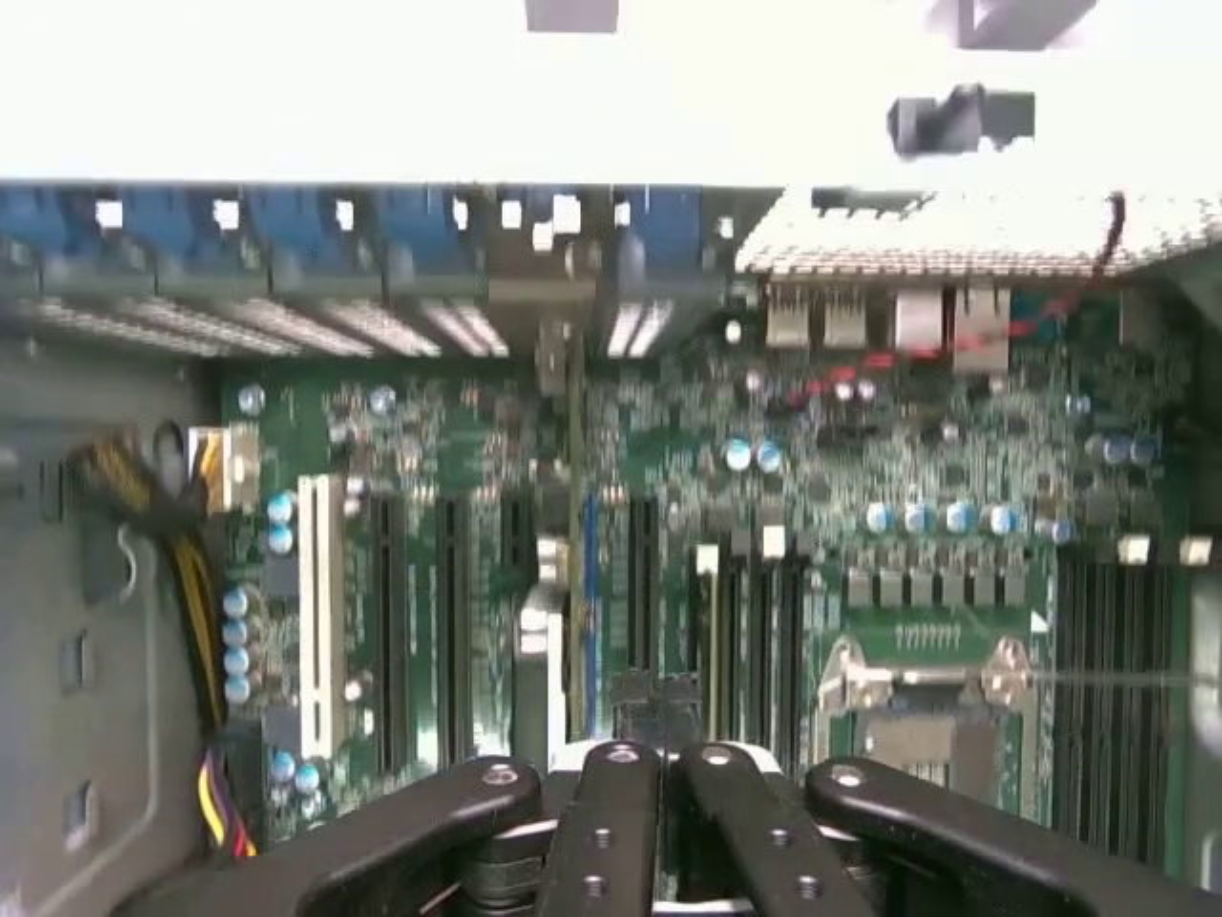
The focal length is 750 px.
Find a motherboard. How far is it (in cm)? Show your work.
Location: (825, 511)
Edge pixels: (227, 567), (1138, 556)
Size in pixels = sqrt((1138 - 227)**2 + (567 - 556)**2) = 911 px
True size ~ 29.3 cm
Depth = focal length * true size / size in pixels = 750 * 29.3 / 911 = 24.1 cm
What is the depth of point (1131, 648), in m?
0.253
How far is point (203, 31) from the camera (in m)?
0.093
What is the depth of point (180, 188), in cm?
11.8
